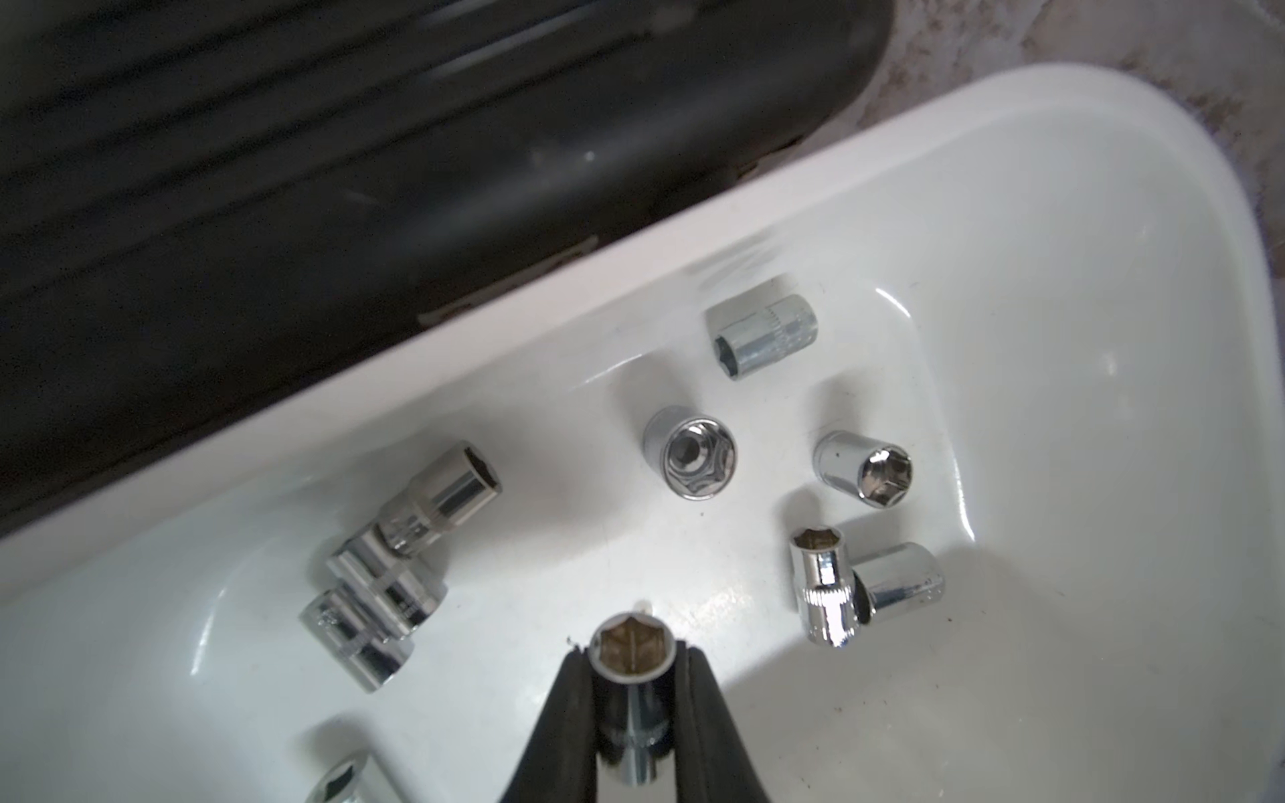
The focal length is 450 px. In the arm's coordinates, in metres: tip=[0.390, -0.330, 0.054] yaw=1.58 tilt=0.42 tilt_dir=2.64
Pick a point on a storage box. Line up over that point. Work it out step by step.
Storage box: pixel (1043, 208)
Going straight down, the gripper lands at: (635, 673)
Offset right in the image ~ 0.068 m
Offset up in the image ~ 0.084 m
Image right, in the arm's axes = (cos(yaw), sin(yaw)) = (cos(1.58), sin(1.58)) = (-0.009, 1.000)
Image up, in the arm's axes = (-sin(yaw), cos(yaw)) = (-1.000, -0.009)
Move = offset right * image right + offset up * image up = 0.068 * (-0.009, 1.000) + 0.084 * (-1.000, -0.009) = (-0.085, 0.067) m
New position = tip + move = (0.390, -0.330) + (-0.085, 0.067) = (0.305, -0.263) m
Length of the move = sqrt((-0.085)**2 + 0.067**2) = 0.108 m
Lined up already (within 0.02 m)? 0.108 >= 0.02, so no
